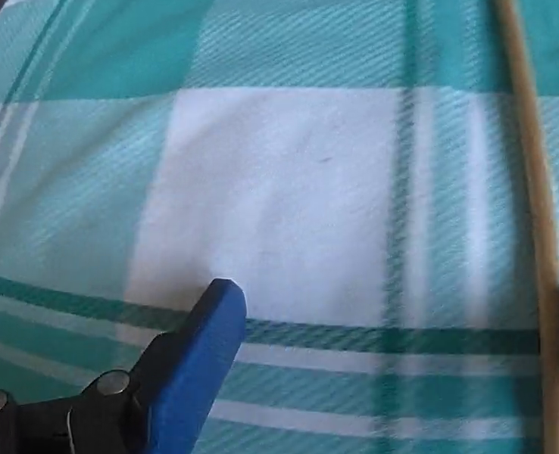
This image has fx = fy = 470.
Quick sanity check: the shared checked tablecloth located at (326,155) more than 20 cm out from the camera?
No
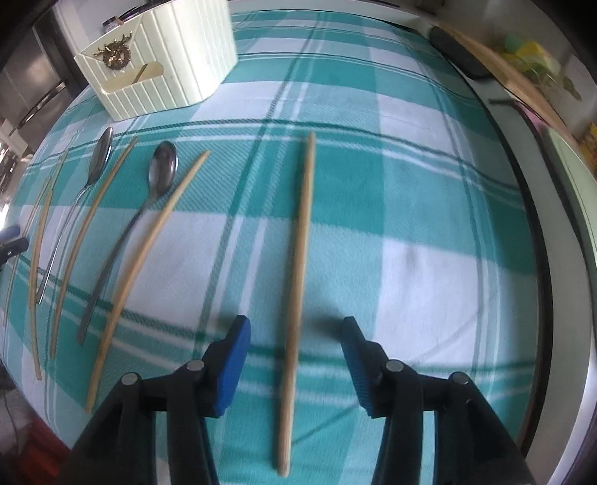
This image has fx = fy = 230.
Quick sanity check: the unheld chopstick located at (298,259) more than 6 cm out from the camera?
Yes
